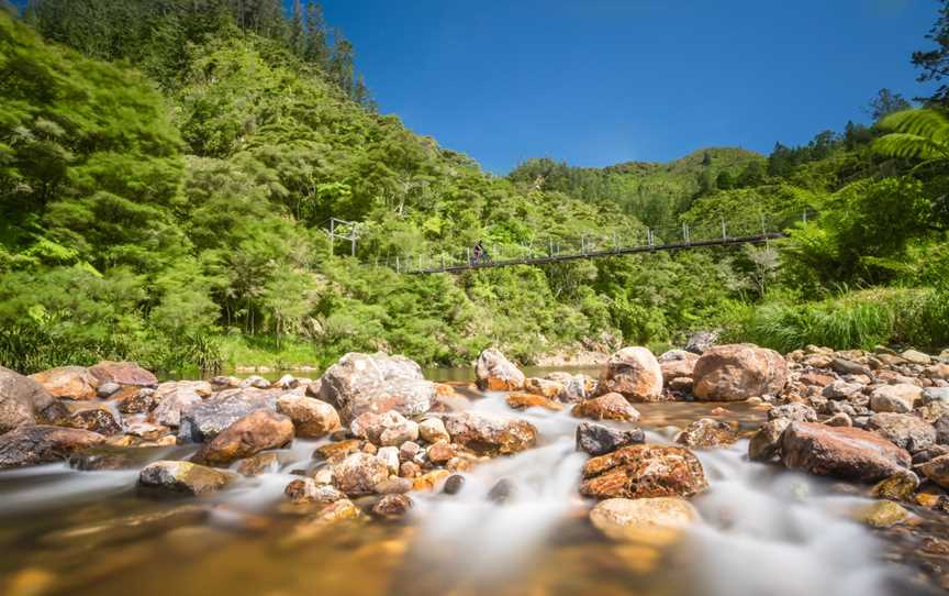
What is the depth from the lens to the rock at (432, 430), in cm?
388.1
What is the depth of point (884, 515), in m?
2.277
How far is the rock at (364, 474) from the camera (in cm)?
309.6
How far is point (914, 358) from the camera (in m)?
5.047
